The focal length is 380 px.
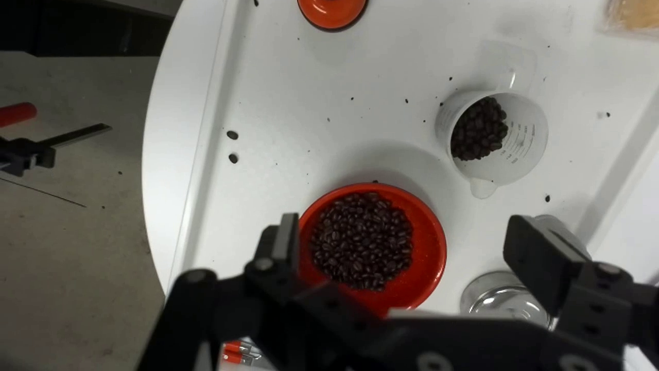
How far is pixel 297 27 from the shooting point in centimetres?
38.0

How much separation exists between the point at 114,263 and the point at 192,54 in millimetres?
1238

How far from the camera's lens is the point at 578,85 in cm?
39.0

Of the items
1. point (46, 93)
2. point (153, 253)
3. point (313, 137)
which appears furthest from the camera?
point (46, 93)

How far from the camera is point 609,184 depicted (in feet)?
1.357

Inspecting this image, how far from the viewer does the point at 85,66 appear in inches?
45.09

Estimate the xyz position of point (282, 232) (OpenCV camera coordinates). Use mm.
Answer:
(-17, 17, 137)

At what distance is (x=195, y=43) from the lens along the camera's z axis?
393mm

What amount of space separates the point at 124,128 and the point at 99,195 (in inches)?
10.30

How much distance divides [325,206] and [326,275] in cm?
10.6

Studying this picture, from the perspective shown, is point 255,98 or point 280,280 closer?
point 280,280

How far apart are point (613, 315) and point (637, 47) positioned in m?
0.413

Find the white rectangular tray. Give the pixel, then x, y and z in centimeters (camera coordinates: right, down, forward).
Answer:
[288, 93], at (-4.3, -9.8, 40.1)

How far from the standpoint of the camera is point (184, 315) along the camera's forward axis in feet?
0.296

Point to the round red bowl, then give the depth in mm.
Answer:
(430,247), 421 mm

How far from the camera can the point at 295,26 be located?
1.248 ft

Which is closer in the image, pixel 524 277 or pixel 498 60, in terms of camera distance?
pixel 524 277

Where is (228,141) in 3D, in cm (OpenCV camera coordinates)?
(-11.2, -4.8, 42.1)

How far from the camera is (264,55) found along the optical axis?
390mm
